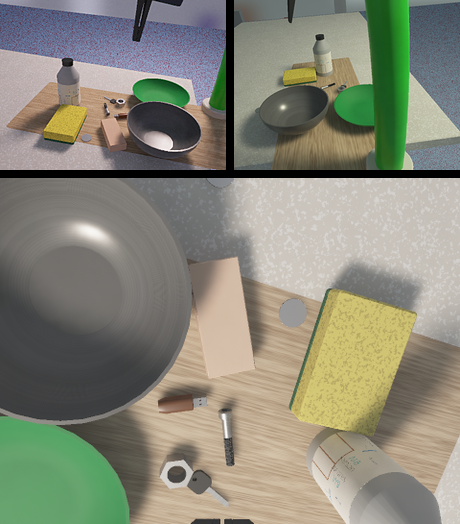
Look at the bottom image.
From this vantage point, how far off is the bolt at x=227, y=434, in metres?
0.346 m.
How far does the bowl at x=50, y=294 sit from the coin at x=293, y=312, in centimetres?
19.7 cm.
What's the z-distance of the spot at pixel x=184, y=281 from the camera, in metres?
0.267 m.
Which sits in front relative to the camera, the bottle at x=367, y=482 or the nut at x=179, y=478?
The bottle.
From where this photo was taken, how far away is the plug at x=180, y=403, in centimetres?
33.0 cm.
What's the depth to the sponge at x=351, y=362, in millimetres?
331 mm.
